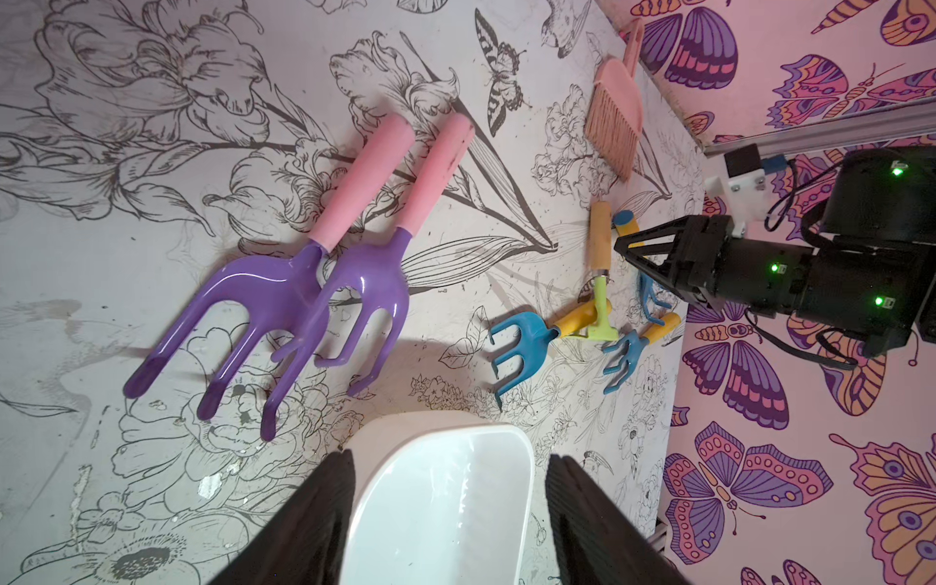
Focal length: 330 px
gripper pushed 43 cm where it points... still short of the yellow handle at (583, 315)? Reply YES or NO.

NO

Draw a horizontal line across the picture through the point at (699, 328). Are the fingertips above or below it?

below

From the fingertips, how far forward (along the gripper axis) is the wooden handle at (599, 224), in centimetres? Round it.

32

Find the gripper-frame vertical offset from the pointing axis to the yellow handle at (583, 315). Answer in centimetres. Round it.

11 down

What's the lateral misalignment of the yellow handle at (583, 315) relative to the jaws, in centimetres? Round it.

15 to the right

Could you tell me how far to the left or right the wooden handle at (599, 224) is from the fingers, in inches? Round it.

7 to the right

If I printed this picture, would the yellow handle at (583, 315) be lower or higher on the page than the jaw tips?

higher

